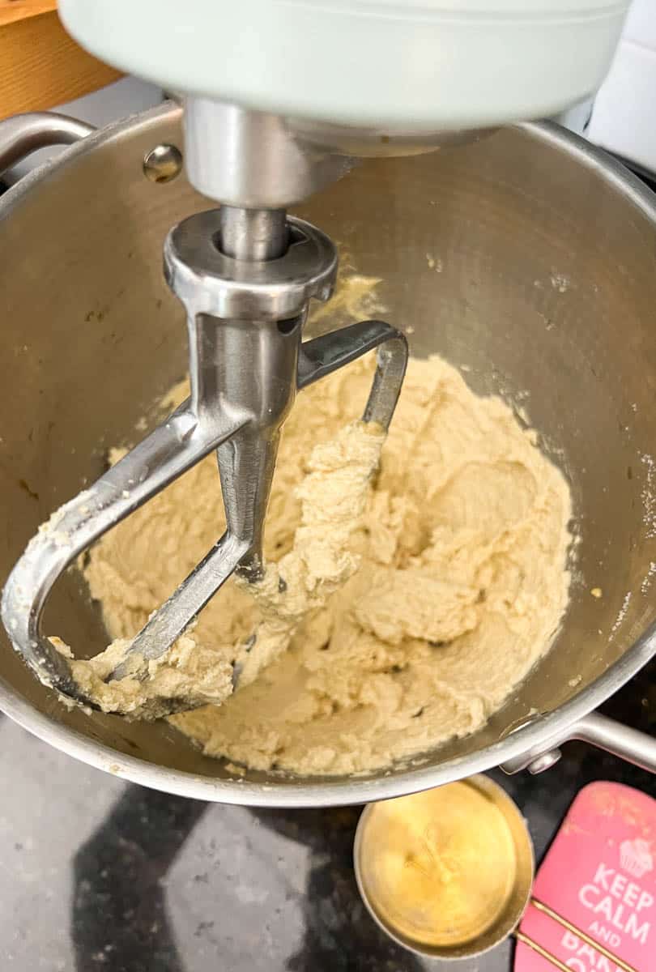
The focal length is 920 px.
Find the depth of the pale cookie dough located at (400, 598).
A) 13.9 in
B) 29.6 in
A) 13.9 in
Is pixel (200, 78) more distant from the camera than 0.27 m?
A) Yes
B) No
B) No
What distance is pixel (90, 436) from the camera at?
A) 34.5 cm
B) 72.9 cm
A) 34.5 cm
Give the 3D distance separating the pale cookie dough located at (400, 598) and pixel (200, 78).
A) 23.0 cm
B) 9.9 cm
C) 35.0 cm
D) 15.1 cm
A) 23.0 cm
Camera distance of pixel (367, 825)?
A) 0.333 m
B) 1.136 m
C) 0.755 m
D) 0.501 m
A) 0.333 m
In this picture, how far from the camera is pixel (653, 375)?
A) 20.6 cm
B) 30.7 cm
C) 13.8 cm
B) 30.7 cm
